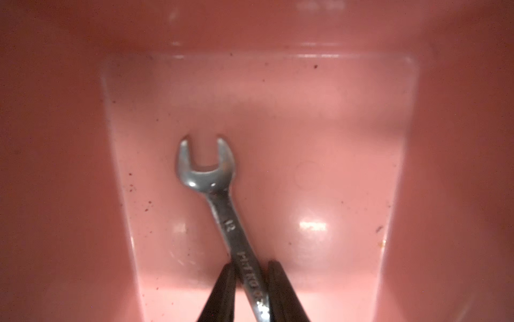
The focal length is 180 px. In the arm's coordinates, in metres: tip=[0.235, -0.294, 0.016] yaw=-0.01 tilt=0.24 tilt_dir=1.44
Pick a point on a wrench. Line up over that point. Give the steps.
Wrench: pixel (207, 182)
Where the gripper would land: (254, 265)
Error right in the picture ≈ -0.021 m
Error up in the picture ≈ 0.045 m
Picture right, in the arm's axes = (cos(yaw), sin(yaw)) = (cos(-0.01), sin(-0.01)) = (1.000, -0.010)
Picture up, in the arm's axes = (-sin(yaw), cos(yaw)) = (0.010, 1.000)
Move = error right × picture right + error up × picture up = -0.021 × (1.000, -0.010) + 0.045 × (0.010, 1.000) = (-0.021, 0.045) m
Target = tip + move = (0.235, -0.294) + (-0.021, 0.045) = (0.214, -0.249) m
Distance to move = √((-0.021)² + 0.045²) = 0.050 m
Lined up already (within 0.02 m)? 0.050 ≥ 0.02, so no
